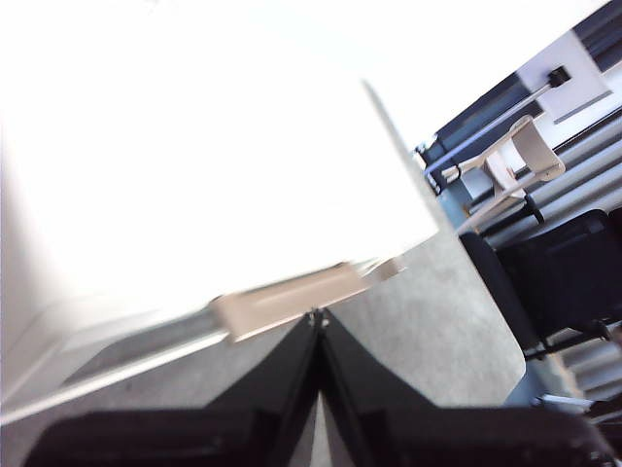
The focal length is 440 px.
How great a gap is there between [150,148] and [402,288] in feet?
1.923

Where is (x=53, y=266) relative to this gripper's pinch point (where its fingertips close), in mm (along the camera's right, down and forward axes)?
(-104, -17, 50)

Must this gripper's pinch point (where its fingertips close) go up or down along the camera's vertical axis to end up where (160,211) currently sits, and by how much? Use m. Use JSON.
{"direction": "up", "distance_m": 0.041}

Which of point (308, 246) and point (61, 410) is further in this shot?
point (61, 410)

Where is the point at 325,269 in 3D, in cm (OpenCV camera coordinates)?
(0.5, 2.5, 30.8)

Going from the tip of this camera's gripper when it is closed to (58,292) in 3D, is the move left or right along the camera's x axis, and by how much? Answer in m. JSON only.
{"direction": "left", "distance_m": 0.100}

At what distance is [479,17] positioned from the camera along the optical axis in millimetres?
1044

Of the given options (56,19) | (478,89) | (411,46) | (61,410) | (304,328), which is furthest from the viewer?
(478,89)

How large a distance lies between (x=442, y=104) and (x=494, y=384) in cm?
93.5

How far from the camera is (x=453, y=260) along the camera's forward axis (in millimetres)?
954

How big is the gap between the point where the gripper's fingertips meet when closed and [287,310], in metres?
0.138

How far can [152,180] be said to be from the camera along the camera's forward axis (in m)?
0.224

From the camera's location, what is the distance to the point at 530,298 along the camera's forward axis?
1.987 metres

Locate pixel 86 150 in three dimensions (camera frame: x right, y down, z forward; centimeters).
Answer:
(-10.8, -3.9, 20.6)

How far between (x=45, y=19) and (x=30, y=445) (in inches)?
11.04

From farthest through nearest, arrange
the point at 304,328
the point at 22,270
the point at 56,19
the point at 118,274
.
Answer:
the point at 56,19
the point at 118,274
the point at 22,270
the point at 304,328

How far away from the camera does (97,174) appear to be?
20.5 centimetres

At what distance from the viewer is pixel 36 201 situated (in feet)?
0.590

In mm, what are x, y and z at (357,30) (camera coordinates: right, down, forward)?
(78, -407, 887)

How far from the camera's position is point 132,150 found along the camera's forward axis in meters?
0.225

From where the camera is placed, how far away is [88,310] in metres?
0.176

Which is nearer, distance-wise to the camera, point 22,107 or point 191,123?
point 22,107

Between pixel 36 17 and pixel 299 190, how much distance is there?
174mm

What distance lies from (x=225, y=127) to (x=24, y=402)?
220 mm

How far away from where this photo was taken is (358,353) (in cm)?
9.9

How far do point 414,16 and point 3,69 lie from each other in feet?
2.936

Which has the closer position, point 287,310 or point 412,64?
point 287,310
